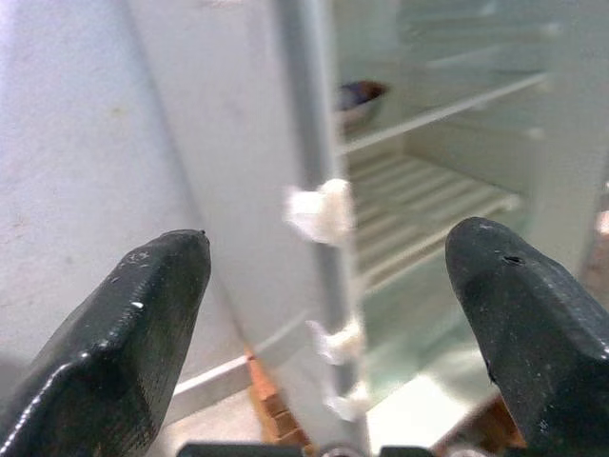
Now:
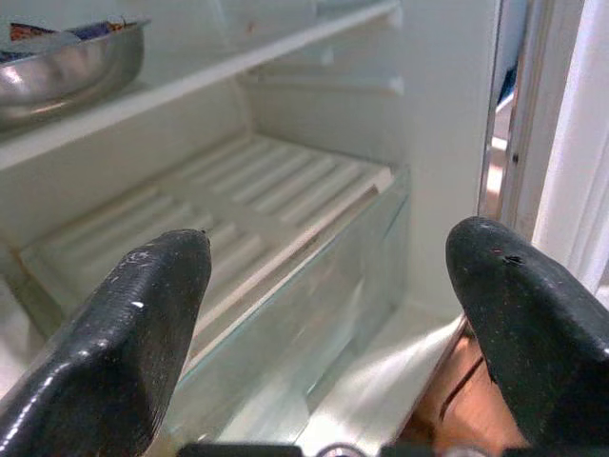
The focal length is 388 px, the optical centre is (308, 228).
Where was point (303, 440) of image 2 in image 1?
[409, 386]
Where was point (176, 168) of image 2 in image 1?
[348, 171]
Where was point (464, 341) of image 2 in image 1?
hidden
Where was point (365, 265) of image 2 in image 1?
hidden
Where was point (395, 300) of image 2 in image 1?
hidden
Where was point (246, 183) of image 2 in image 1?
[403, 189]
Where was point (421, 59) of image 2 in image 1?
[560, 117]
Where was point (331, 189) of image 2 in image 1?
[469, 204]
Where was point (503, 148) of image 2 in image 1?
out of view
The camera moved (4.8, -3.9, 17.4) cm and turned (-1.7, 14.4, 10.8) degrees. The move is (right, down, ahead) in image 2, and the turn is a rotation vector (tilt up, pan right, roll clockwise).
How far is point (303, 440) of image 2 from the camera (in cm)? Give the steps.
Match in image 1: (409, 386)
Lens distortion: small
With the camera's turn undone = (409, 386) rotated by (1.7, -14.4, -10.8) degrees = (334, 355)
Shift in y = 355 - 440 = -85 px
Pixels from centre = 355 - 228 = 127 px
Depth = (focal length × move down - pixels from centre × move ahead) / shift = (388 × (-3.9) - 127 × 17.4) / (-85) = (-1513.2 - 2209.8) / (-85) = -3723 / (-85) = 43.8 cm
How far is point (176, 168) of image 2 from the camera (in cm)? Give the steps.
Match in image 1: (348, 171)
Lens distortion: small
With the camera's turn undone = (348, 171) rotated by (1.7, -14.4, -10.8) degrees = (238, 161)
Shift in x = 238 - 176 = 62 px
Pixels from centre = 238 - 308 = -70 px
Depth = (focal length × move right - pixels from centre × move ahead) / shift = (388 × 4.8 - (-70) × 17.4) / 62 = (1862.4 - (-1218)) / 62 = 3080.4 / 62 = 49.7 cm
